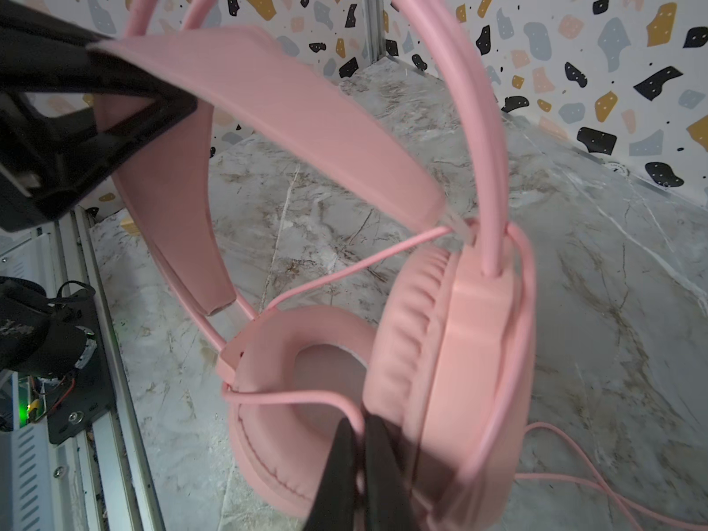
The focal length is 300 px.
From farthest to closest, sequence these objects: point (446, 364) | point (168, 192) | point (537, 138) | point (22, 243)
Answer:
point (22, 243) > point (537, 138) > point (168, 192) > point (446, 364)

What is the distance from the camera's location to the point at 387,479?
0.068 meters

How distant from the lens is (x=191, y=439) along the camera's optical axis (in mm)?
337

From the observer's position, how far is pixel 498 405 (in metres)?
0.089

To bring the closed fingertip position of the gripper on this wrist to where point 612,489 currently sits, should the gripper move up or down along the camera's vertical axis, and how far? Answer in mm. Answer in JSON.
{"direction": "down", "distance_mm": 136}

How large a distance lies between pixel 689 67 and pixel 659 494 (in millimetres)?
443

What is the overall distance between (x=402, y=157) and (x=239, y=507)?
1.152 feet

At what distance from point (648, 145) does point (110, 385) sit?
31.11 inches

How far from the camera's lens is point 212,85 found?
0.091 metres

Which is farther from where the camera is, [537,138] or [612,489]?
[537,138]

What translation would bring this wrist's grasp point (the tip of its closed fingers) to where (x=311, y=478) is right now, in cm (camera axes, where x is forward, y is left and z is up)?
(1.4, 1.6, -2.2)

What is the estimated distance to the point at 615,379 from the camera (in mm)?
303

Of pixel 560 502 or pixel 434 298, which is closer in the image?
pixel 434 298

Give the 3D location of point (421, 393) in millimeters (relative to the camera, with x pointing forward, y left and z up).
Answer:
(92, -21, -37)

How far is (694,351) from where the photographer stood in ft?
0.997

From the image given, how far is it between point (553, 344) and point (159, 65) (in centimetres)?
39.4

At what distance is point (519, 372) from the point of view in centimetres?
8.9

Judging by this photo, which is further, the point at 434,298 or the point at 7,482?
the point at 7,482

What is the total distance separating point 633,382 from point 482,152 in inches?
14.47

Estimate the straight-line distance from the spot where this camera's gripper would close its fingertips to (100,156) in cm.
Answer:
14.7

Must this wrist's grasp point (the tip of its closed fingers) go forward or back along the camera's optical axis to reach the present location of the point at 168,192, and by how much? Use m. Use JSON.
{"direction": "forward", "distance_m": 0.063}

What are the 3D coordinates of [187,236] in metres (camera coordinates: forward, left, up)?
(0.172, 0.095, 0.015)

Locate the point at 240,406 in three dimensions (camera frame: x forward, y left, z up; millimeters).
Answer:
(124, 47, -54)

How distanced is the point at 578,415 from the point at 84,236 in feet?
2.502

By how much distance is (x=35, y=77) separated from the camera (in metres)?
0.098

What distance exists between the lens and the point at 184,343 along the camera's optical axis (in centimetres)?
39.9

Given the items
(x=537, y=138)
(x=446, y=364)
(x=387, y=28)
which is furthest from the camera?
(x=387, y=28)
